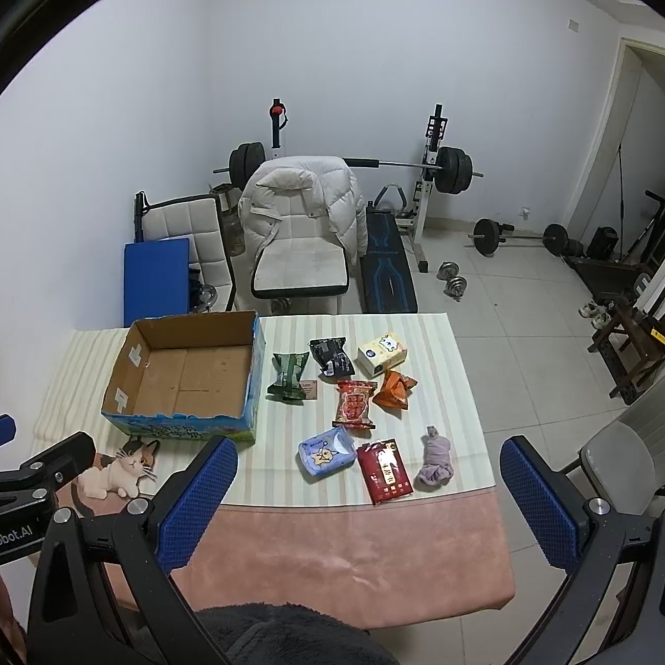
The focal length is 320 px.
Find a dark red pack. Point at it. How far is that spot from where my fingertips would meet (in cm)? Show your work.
Where the fingertips would meet: pixel (378, 431), depth ~ 12.9 cm
Dark red pack: pixel (384, 470), depth ~ 51.6 cm
Ahead = object depth - fingertip depth = 51.6 - 12.9 = 38.7 cm
Right of the fingertips ~ 1.4 cm
Down from the fingertips ~ 18.0 cm
Distance = sqrt(ahead**2 + right**2 + down**2) = sqrt(38.7**2 + 1.4**2 + 18.0**2) = 42.7 cm
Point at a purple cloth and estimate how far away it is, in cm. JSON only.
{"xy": [436, 458], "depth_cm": 51.3}
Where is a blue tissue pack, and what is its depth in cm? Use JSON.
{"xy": [325, 450], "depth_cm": 52.0}
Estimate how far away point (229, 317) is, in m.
0.628
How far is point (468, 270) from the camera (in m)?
2.032
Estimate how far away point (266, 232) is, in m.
1.415
